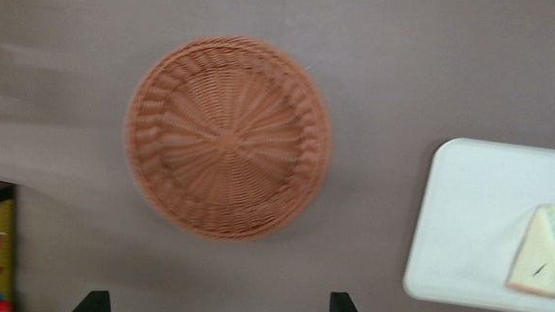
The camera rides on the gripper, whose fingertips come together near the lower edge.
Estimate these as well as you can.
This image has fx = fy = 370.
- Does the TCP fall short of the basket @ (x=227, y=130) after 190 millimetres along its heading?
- Yes
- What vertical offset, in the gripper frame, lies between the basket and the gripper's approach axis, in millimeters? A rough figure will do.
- Up: 57 millimetres
